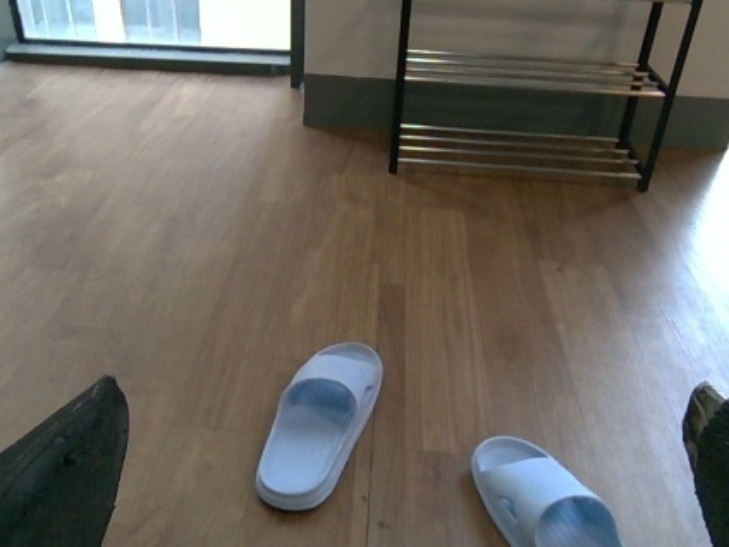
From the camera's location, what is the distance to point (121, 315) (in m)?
0.922

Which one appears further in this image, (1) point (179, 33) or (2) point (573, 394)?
(1) point (179, 33)

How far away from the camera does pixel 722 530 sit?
0.091 metres

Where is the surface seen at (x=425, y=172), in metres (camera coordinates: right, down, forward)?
(0.118, -0.197, 1.342)

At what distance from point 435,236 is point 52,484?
107.3cm

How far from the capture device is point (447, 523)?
686 millimetres

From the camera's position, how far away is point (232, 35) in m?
2.033

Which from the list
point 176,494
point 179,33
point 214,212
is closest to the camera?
point 176,494

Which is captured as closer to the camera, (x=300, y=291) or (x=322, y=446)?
(x=322, y=446)

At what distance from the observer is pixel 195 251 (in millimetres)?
1066

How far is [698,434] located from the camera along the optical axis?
9.7cm

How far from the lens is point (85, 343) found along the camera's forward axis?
34.30 inches

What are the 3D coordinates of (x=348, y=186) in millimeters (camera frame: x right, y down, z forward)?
(-31, -163, 1281)

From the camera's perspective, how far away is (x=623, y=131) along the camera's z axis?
1489mm

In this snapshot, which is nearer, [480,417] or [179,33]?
[480,417]

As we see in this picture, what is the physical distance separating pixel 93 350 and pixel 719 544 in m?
0.861

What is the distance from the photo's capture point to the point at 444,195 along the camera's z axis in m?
1.260

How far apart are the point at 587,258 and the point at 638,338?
0.196m

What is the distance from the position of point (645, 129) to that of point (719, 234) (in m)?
0.378

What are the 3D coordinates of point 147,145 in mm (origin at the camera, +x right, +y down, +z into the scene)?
(-457, -269, 1416)

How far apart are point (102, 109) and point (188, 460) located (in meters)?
1.125

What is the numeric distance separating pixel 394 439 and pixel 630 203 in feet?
2.421

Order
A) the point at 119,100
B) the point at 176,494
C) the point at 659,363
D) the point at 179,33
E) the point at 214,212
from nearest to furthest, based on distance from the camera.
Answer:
the point at 176,494
the point at 659,363
the point at 214,212
the point at 119,100
the point at 179,33
